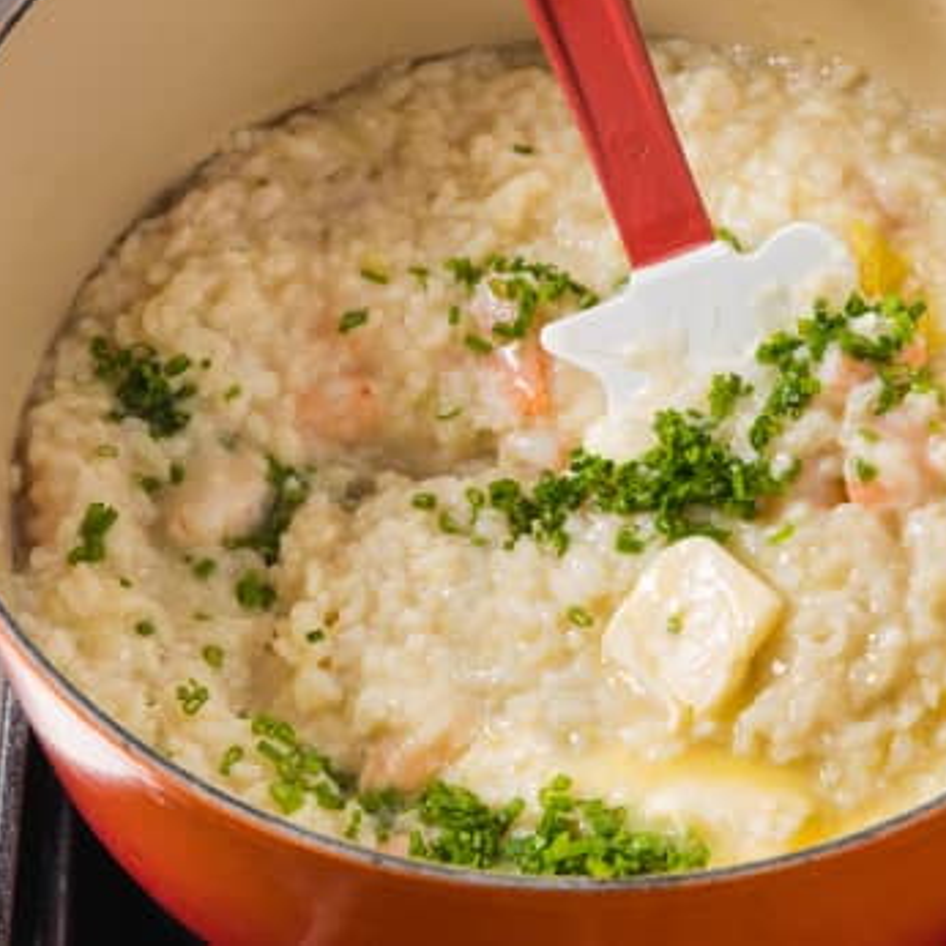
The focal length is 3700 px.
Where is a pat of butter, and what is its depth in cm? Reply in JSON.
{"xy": [690, 627], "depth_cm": 78.8}
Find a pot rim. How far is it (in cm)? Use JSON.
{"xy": [496, 879], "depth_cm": 68.1}
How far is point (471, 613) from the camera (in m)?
0.808
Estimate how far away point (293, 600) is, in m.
0.821
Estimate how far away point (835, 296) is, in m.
0.846
